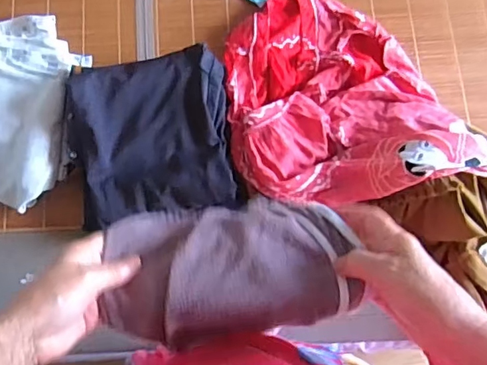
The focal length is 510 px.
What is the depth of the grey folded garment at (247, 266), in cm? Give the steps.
Edges: (101, 320), (364, 286)
Actual span ≈ 22.7 cm
Apparent span = √((364 − 101)² + (320 − 286)²) = 265 px
Distance from the camera = focal length × actual span ÷ apparent span = 510 × 22.7 ÷ 265 = 43.7 cm
